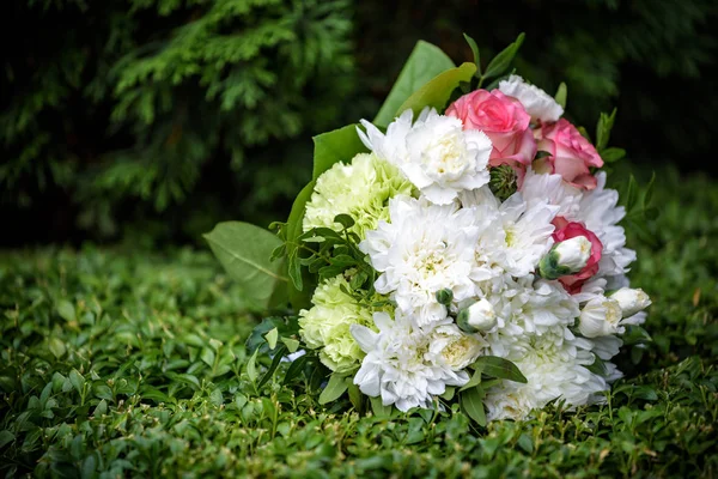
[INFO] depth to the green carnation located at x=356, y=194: 24 in
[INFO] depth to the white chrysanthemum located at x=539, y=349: 24 in
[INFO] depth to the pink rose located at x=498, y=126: 24 in
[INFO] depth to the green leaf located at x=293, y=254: 25 in
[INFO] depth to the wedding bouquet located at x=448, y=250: 23 in
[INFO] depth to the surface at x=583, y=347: 25 in
